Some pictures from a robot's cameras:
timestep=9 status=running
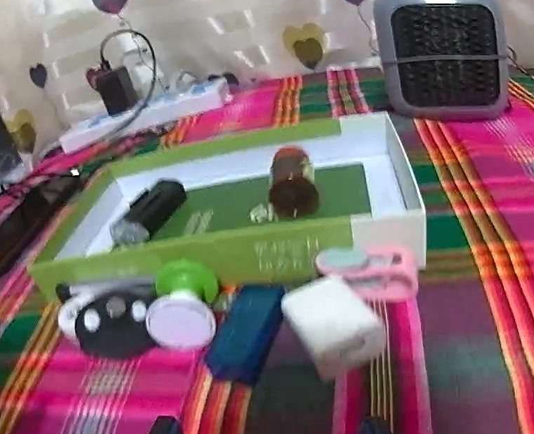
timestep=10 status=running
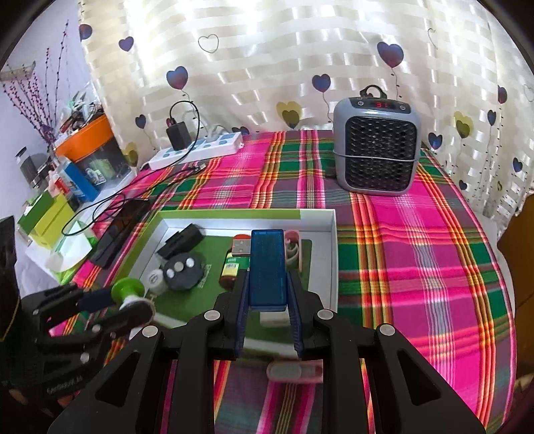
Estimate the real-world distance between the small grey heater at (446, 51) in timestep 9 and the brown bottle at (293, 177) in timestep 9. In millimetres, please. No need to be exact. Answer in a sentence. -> Between the small grey heater at (446, 51) in timestep 9 and the brown bottle at (293, 177) in timestep 9, the distance is 202 millimetres.
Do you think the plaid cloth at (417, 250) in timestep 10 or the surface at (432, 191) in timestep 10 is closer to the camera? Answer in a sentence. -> Of the surface at (432, 191) in timestep 10 and the plaid cloth at (417, 250) in timestep 10, the one nearer the lens is the plaid cloth at (417, 250) in timestep 10.
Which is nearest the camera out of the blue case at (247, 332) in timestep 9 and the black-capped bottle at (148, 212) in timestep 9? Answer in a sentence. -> Between the blue case at (247, 332) in timestep 9 and the black-capped bottle at (148, 212) in timestep 9, the one more in the foreground is the blue case.
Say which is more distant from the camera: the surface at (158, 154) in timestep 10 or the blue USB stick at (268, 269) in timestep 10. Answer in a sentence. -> Out of the surface at (158, 154) in timestep 10 and the blue USB stick at (268, 269) in timestep 10, the one further from the camera is the surface at (158, 154) in timestep 10.
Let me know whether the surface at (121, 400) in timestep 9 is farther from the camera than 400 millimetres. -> no
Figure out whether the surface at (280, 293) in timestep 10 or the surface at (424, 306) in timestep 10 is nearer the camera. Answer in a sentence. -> Looking at the surface at (424, 306) in timestep 10 and the surface at (280, 293) in timestep 10, what sits nearer the lens is the surface at (280, 293) in timestep 10.
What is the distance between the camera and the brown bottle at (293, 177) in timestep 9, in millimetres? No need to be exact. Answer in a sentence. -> From where the picture was taken, the brown bottle at (293, 177) in timestep 9 is about 268 millimetres away.
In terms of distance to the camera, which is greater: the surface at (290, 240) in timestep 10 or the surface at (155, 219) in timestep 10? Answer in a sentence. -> As for the surface at (290, 240) in timestep 10 and the surface at (155, 219) in timestep 10, the farther away is the surface at (155, 219) in timestep 10.
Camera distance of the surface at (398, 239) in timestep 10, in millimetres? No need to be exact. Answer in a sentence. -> From the look of it, the surface at (398, 239) in timestep 10 is 202 millimetres from the camera.
